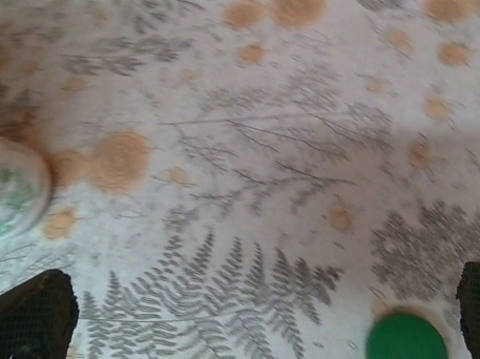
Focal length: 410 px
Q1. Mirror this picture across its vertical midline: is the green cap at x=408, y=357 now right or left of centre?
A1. left

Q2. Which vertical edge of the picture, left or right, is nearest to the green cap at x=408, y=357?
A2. right

